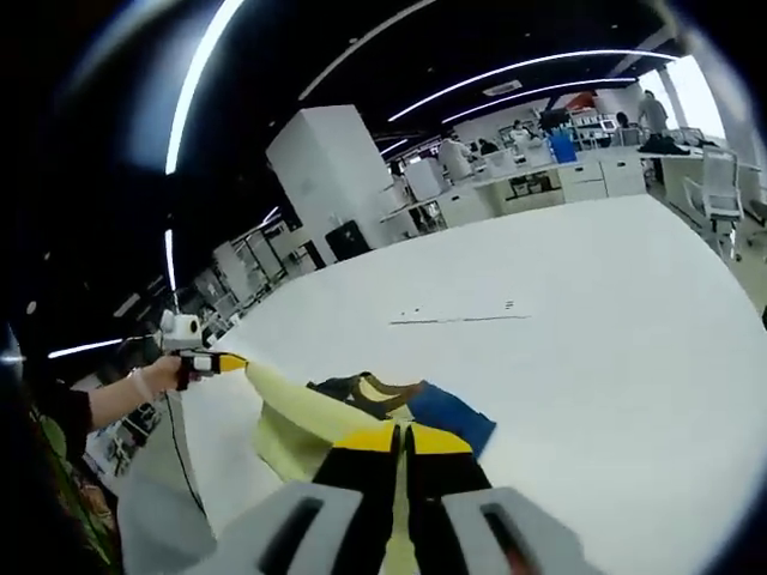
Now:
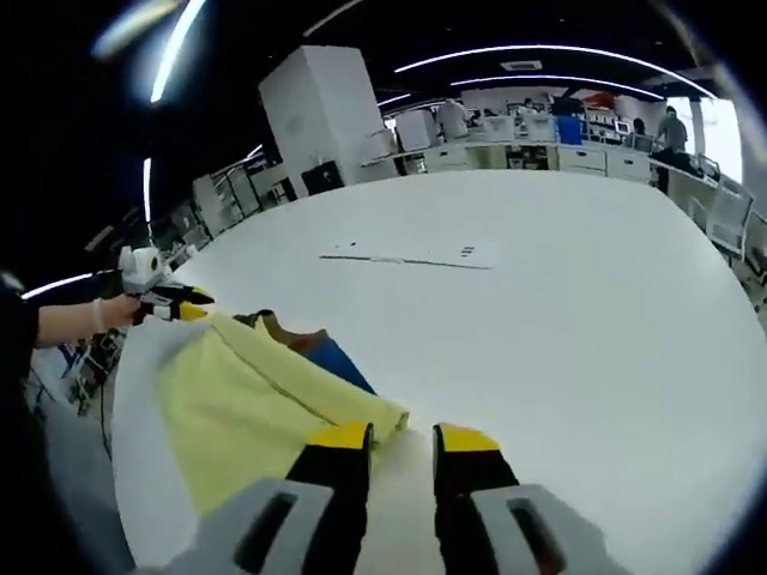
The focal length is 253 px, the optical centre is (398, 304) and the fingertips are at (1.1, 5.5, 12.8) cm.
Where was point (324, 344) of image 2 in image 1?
[429, 391]
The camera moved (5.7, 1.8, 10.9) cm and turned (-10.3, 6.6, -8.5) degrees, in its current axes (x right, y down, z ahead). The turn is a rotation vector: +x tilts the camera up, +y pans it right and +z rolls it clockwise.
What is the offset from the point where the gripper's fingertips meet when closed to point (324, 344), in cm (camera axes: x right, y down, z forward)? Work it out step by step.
Same point in image 1: (429, 391)
Lens distortion: small
With the camera's turn undone = (429, 391) rotated by (10.3, -6.6, 8.5) degrees = (390, 344)
Parallax in x = 390 - 324 = 66 px
Pixels from centre = 390 - 398 = -8 px
Depth = (focal length * move right - pixels from centre * move ahead) / parallax = (253 * 5.7 - (-8) * 10.9) / 66 = (1442.1 - (-87.2)) / 66 = 1529.3 / 66 = 23.2 cm
Right of the camera ≈ -7.1 cm
Down from the camera ≈ 3.8 cm
Offset = (right, down, depth) - fingertips = (-7.1, 3.8, 23.2) - (1.1, 5.5, 12.8) = (-8.2, -1.7, 10.4) cm
Between the fingers? no
